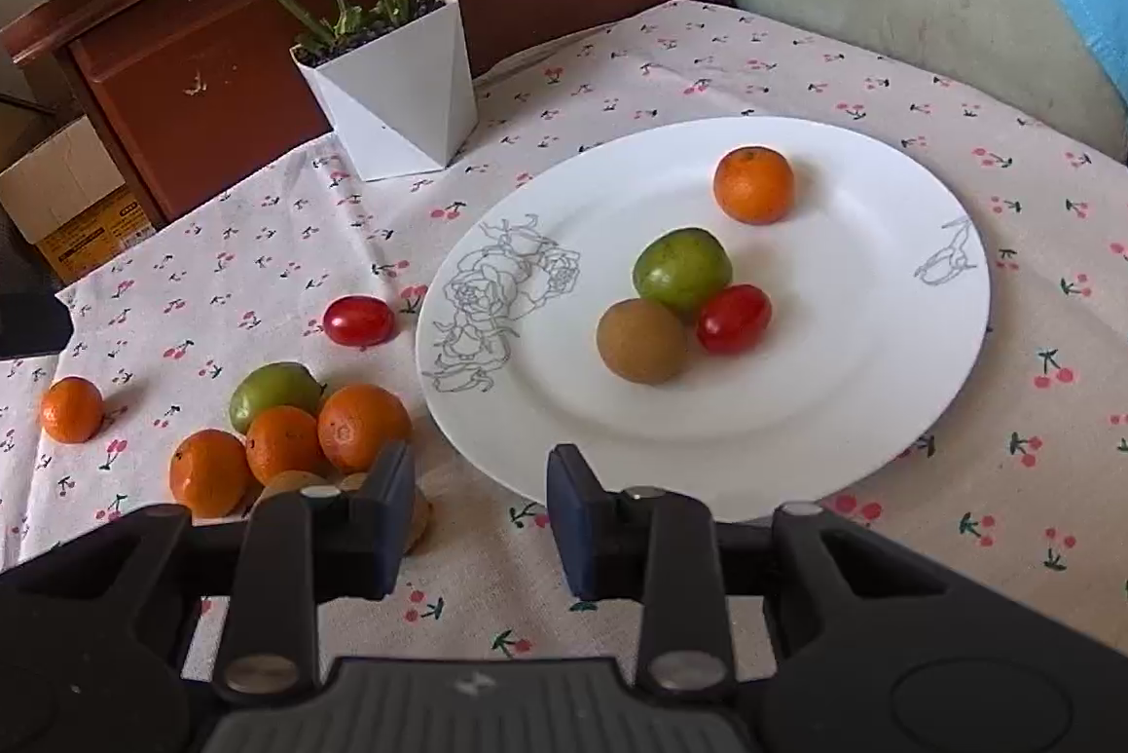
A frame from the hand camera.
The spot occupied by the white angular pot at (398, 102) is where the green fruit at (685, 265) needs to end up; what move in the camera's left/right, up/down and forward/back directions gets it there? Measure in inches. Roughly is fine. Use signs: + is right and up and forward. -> [-4, 4, 6]
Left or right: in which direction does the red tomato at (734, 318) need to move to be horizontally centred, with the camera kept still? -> left
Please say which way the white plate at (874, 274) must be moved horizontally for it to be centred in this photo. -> left
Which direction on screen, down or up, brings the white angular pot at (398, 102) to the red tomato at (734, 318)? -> down
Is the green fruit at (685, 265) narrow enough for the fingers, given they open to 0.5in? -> no
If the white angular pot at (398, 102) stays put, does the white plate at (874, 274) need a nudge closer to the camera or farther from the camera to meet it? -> farther
